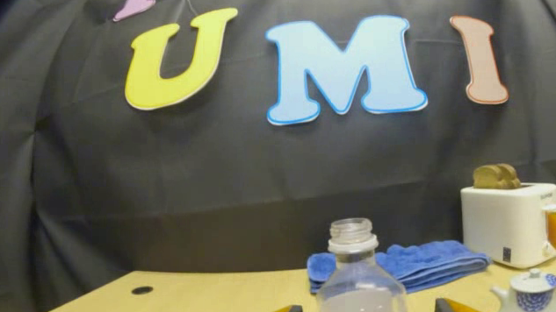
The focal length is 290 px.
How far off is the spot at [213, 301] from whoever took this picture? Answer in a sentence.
It's roughly 36.9cm from the lens.

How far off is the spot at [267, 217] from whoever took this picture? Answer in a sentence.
It's roughly 48.2cm from the lens.

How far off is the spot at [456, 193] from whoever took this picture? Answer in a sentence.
It's roughly 41.9cm from the lens.

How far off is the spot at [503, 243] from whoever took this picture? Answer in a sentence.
It's roughly 28.5cm from the lens.

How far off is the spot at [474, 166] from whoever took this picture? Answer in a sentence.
It's roughly 41.6cm from the lens.

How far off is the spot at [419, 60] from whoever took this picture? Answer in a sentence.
It's roughly 46.5cm from the lens.

